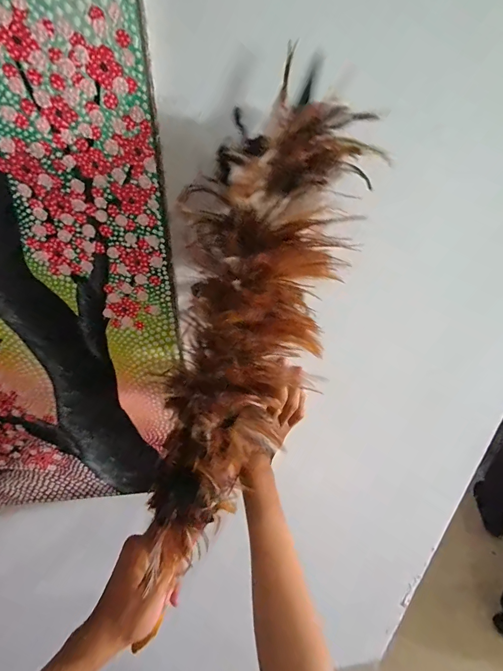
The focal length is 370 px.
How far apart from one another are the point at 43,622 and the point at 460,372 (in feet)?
2.98

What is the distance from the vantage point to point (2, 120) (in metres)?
0.30

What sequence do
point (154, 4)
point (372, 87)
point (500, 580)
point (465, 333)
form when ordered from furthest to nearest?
point (500, 580) → point (372, 87) → point (465, 333) → point (154, 4)

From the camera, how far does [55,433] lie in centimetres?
49.2

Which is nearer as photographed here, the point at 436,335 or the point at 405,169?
the point at 436,335

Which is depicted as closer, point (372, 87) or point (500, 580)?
point (372, 87)

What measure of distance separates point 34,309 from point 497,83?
2.903ft

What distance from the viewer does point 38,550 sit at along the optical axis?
2.392 ft

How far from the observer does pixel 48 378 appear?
17.57 inches

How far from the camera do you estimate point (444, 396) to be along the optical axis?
666 mm

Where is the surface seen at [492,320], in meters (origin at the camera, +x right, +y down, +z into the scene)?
(0.427, -0.027, 0.649)

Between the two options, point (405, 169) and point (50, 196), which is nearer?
point (50, 196)

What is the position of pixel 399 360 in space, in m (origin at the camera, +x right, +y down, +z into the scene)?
(0.307, 0.051, 0.760)

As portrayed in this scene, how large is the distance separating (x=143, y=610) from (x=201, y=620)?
110.8cm

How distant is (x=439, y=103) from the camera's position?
0.75 m

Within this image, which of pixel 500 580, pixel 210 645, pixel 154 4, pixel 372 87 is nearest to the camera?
pixel 154 4

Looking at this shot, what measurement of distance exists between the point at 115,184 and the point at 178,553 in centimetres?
38.6

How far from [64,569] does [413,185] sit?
108.0 centimetres

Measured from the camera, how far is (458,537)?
5.686 ft

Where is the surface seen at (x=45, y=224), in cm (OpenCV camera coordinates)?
(-19.8, -10.7, 35.2)

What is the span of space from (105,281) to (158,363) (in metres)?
0.12

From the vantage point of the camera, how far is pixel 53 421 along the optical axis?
47.8 centimetres

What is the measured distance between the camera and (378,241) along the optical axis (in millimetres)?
830
